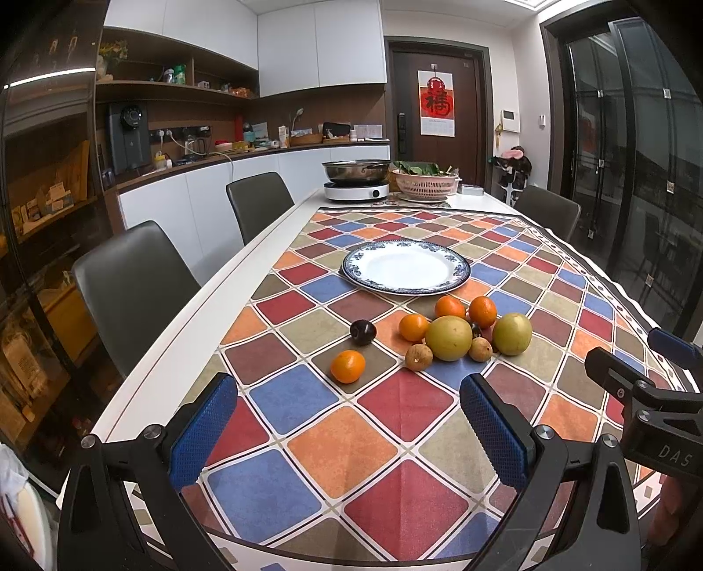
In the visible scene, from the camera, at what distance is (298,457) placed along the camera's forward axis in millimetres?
190

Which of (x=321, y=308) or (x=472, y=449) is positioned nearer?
(x=472, y=449)

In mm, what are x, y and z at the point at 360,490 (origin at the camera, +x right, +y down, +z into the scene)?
(9, 142, 163)

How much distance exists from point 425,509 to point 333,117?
2470 millimetres

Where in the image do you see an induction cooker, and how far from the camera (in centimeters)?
(357, 189), 87.5 centimeters

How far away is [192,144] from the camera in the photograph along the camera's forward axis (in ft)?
4.18

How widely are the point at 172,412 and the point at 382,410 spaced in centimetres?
21.4

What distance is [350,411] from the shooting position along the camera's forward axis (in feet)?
0.75

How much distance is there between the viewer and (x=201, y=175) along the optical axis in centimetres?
102.9

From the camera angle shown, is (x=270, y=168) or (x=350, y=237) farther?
(x=270, y=168)

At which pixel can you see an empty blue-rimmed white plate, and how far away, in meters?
(406,265), 0.461 meters

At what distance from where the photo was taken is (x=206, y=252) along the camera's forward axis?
3.726ft

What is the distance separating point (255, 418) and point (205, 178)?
4.044 feet

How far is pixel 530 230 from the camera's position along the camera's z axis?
65.0 centimetres

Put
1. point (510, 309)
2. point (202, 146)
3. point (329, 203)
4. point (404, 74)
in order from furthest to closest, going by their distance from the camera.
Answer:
point (404, 74), point (202, 146), point (329, 203), point (510, 309)

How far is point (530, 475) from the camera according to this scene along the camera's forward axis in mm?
46

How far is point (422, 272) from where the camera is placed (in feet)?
1.44

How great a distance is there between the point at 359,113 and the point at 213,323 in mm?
2247

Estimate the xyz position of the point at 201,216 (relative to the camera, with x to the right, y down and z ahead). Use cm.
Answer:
(-67.4, -37.6, 106.9)
